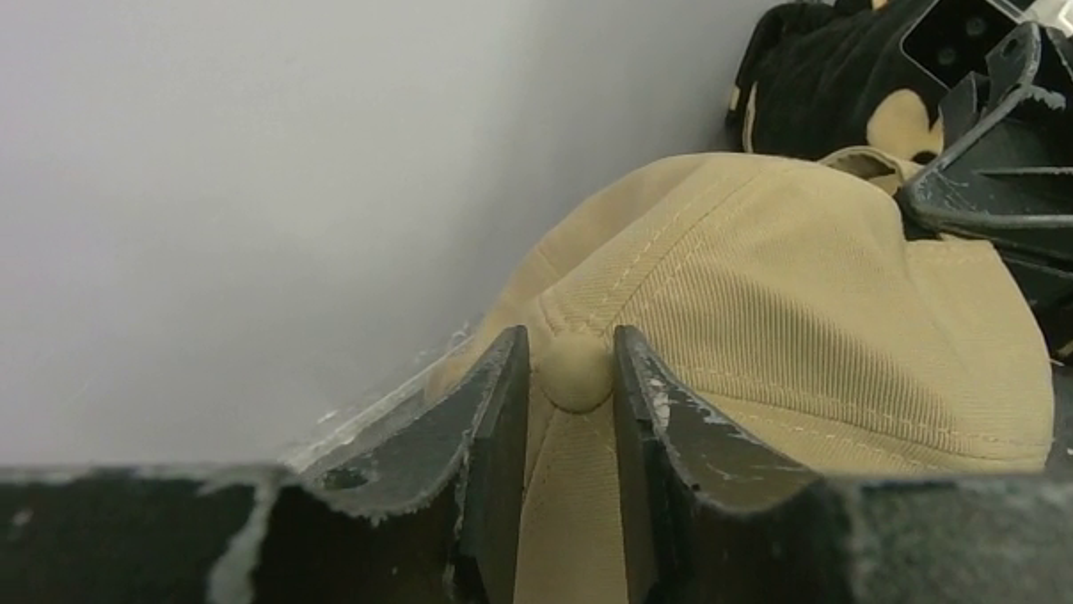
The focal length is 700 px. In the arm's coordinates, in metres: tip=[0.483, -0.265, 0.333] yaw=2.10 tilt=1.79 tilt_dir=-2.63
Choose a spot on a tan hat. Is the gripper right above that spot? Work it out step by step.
Tan hat: at (871, 350)
Going straight down, the gripper lands at: (568, 340)
Offset right in the image ≈ 0.067 m
Offset up in the image ≈ 0.001 m
Image right, in the arm's axes = (cos(yaw), sin(yaw)) = (cos(2.10), sin(2.10)) = (-0.505, 0.863)
Image up, in the arm's axes = (-sin(yaw), cos(yaw)) = (-0.863, -0.505)
Move = offset right * image right + offset up * image up = 0.067 * (-0.505, 0.863) + 0.001 * (-0.863, -0.505) = (-0.035, 0.057) m
Target = tip + move = (0.483, -0.265) + (-0.035, 0.057) = (0.448, -0.208) m
Distance to move = sqrt((-0.035)^2 + 0.057^2) = 0.067 m
Lined up (within 0.02 m)? 0.067 >= 0.02, so no
